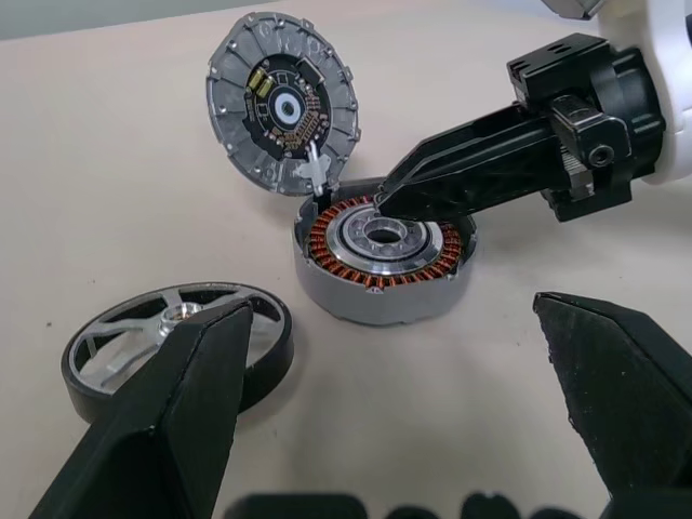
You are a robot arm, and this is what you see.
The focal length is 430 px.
How far from the spot at (566, 41) is the black-rimmed spoked rotor seen at (140, 324)?
(a) 0.122 metres (b) 0.193 metres
=> b
How far is the black-rimmed spoked rotor seen at (140, 324) from where the picture was taken?
(a) 0.156 metres (b) 0.317 metres
=> a
How far into the scene is the spot at (624, 457), counting from the camera?
(a) 0.037 metres (b) 0.072 metres
=> b
Tell me how far into the scene the spot at (566, 41) sits, measured from the camera.
(a) 0.082 metres (b) 0.162 metres
=> b
